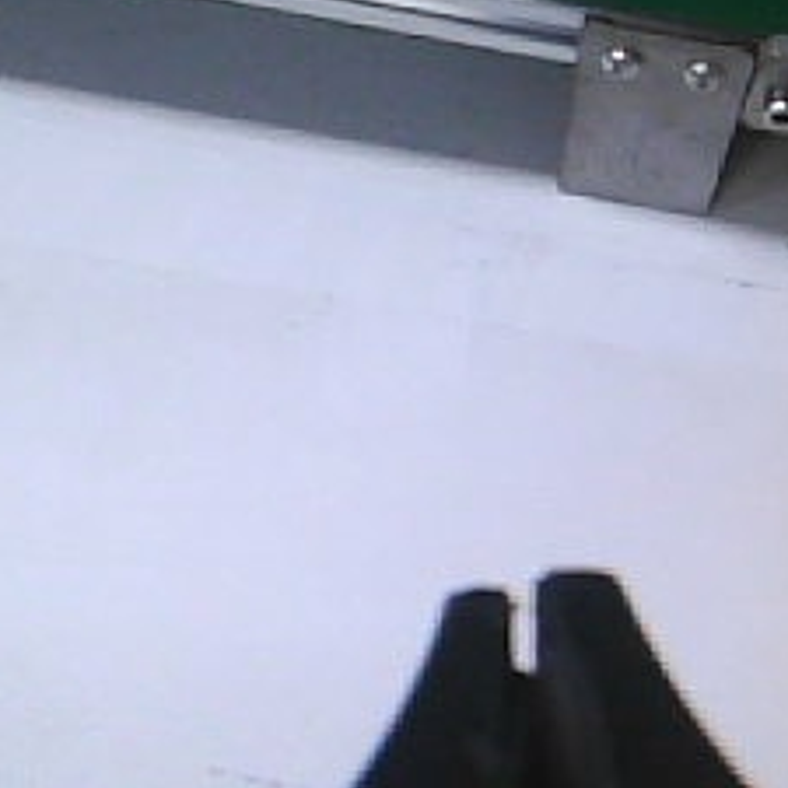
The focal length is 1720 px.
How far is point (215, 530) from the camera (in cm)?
34.6
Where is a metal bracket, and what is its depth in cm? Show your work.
Position in the image: (656, 92)
Opposite edges: (572, 103), (734, 132)
Apparent size = √((734 − 572)² + (132 − 103)²) = 165 px
Real size ≈ 3.3 cm
Distance = focal length × real size ÷ apparent size = 1720 × 3.3 ÷ 165 = 34.4 cm
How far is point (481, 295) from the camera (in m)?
0.369
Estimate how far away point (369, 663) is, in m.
0.335
